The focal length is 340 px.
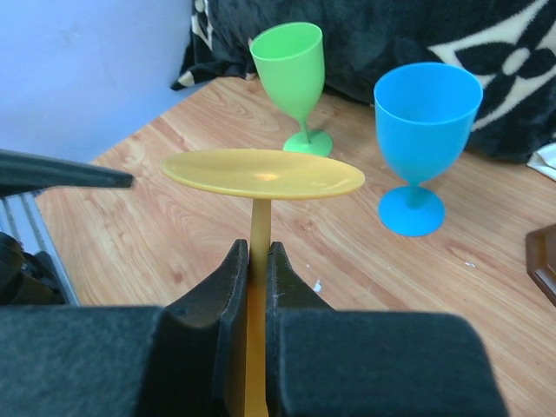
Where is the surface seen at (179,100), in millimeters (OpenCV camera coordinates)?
(-210, -231, 735)

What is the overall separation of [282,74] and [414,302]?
0.918ft

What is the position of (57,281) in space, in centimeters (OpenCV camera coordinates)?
(-29.5, 10.1, 45.3)

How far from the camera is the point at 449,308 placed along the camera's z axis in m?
0.326

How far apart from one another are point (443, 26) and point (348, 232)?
238 millimetres

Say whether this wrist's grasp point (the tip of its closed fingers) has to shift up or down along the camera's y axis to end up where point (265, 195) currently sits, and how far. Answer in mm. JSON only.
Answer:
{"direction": "up", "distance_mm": 23}

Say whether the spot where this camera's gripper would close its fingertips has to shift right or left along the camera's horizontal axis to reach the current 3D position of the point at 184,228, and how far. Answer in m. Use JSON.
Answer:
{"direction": "left", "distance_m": 0.119}

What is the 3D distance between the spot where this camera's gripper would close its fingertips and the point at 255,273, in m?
0.027

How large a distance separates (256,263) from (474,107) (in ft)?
0.741

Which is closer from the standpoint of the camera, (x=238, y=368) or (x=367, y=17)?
(x=238, y=368)

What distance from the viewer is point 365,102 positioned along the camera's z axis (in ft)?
1.788

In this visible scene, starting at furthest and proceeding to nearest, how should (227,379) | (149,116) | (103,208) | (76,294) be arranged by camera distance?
(149,116)
(103,208)
(76,294)
(227,379)

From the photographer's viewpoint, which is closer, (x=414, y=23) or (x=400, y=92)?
(x=400, y=92)

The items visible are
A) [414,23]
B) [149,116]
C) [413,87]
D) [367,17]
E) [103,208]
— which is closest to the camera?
[413,87]

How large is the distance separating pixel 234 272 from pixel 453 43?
35.6 centimetres

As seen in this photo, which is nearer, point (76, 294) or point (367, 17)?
point (367, 17)

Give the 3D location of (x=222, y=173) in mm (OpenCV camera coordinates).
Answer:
(-20, -13, 129)

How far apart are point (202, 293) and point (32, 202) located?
0.640m

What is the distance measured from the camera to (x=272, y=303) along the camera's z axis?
81mm

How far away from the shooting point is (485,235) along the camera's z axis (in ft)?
1.191

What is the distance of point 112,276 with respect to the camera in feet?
1.453

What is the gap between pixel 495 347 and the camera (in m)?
0.298

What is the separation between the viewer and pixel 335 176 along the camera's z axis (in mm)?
125

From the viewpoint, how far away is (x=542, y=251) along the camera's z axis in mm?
326

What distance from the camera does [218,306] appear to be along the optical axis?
7.9 centimetres

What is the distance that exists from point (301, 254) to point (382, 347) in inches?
14.59

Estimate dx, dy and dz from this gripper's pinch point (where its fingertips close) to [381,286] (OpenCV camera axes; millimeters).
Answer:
(118, 65, 206)
